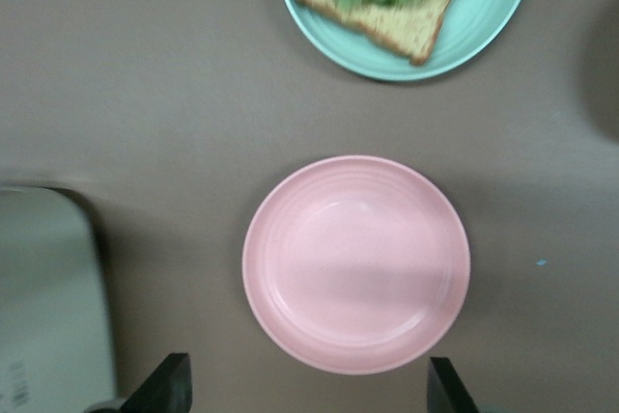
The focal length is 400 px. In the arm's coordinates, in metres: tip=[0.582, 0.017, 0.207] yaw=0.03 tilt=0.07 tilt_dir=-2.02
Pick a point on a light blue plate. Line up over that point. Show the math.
Light blue plate: at (482, 6)
Going straight down, the gripper lands at: (331, 257)
Offset right in the picture: about 0.128 m
Offset up in the picture: about 0.211 m
Picture right, in the arm's axes = (cos(yaw), sin(yaw)) = (cos(0.03), sin(0.03)) = (1.000, 0.030)
Picture up, in the arm's axes = (-sin(yaw), cos(yaw)) = (-0.030, 1.000)
Move = offset right * picture right + offset up * picture up = 0.128 * (1.000, 0.030) + 0.211 * (-0.030, 1.000) = (0.122, 0.215) m
Target = tip + move = (0.582, 0.017) + (0.122, 0.215) = (0.704, 0.232) m
Distance to move = sqrt(0.122^2 + 0.215^2) = 0.247 m
Already lined up (within 0.02 m)? 0.247 >= 0.02, so no
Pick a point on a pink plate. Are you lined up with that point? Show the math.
Pink plate: at (356, 258)
Going straight down, the gripper lands at: (331, 257)
Offset right in the picture: about 0.023 m
Offset up in the picture: about -0.002 m
Picture right, in the arm's axes = (cos(yaw), sin(yaw)) = (cos(0.03), sin(0.03)) = (1.000, 0.030)
Picture up, in the arm's axes = (-sin(yaw), cos(yaw)) = (-0.030, 1.000)
Move = offset right * picture right + offset up * picture up = 0.023 * (1.000, 0.030) + (-0.002) * (-0.030, 1.000) = (0.023, -0.001) m
Target = tip + move = (0.582, 0.017) + (0.023, -0.001) = (0.605, 0.016) m
Distance to move = sqrt(0.023^2 + (-0.001)^2) = 0.023 m
Lined up (within 0.02 m)? 0.023 >= 0.02, so no
